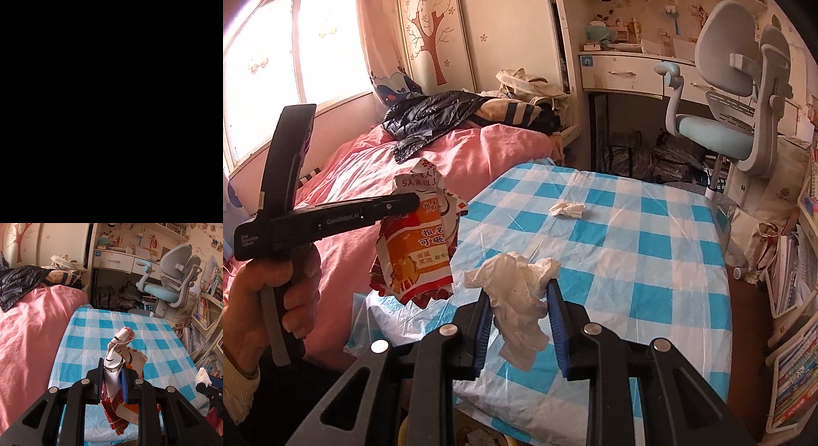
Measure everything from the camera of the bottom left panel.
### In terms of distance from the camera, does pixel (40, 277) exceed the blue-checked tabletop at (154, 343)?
yes

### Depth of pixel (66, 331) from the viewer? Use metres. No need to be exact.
about 0.36 metres

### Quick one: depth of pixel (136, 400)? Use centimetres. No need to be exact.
about 6 centimetres

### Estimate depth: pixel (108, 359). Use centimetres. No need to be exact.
about 10 centimetres

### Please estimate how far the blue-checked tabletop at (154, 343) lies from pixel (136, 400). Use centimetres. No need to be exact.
about 36 centimetres

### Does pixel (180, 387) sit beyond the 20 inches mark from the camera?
no

